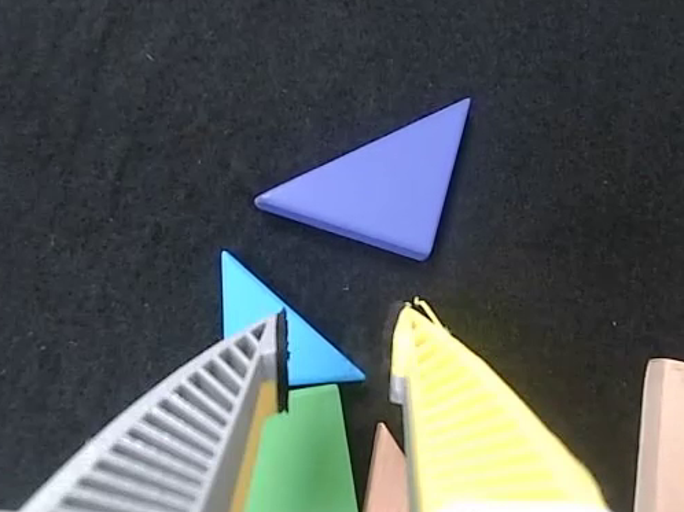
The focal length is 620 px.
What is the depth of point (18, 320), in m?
0.156
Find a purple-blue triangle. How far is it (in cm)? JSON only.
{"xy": [377, 196], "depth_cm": 16.4}
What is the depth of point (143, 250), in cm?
16.3
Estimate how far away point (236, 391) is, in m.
0.106
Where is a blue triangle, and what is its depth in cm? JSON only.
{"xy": [319, 363], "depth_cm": 15.1}
